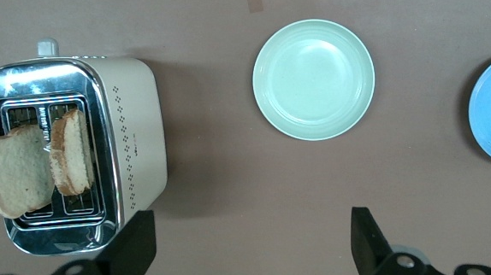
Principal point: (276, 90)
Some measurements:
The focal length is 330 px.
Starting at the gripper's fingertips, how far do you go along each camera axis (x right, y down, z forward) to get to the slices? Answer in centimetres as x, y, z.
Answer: (-22.2, 0.8, 21.1)
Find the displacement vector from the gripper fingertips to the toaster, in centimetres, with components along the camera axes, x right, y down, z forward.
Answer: (-18.9, -0.8, 29.1)
